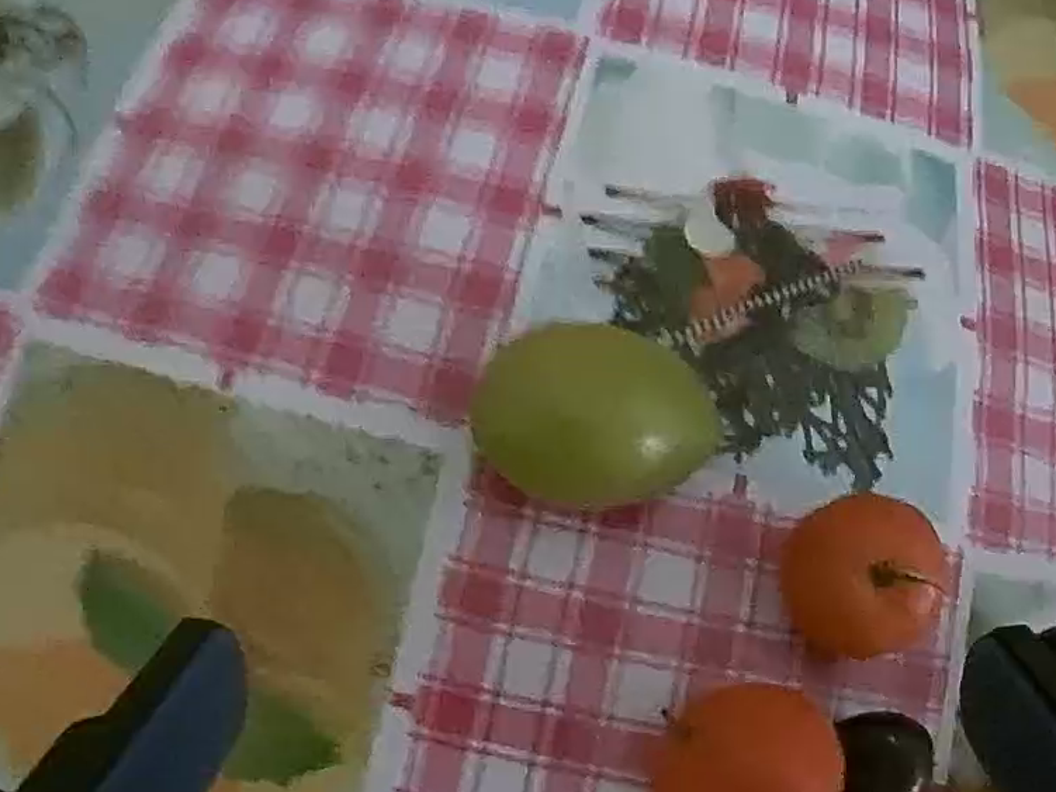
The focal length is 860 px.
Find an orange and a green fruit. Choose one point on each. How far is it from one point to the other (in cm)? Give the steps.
Orange: pixel (750, 770), depth ≈ 14.7 cm
Green fruit: pixel (585, 414), depth ≈ 17.0 cm
Gap in the image plane ≈ 7.2 cm
Depth gap = 17.0 − 14.7 = 2.3 cm
Straight-line distance = √(gap in the image plane² + depth gap²) = √(7.2² + 2.3²) = 7.6 cm
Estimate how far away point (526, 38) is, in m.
0.244
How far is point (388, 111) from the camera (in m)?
0.228
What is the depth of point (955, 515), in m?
0.209
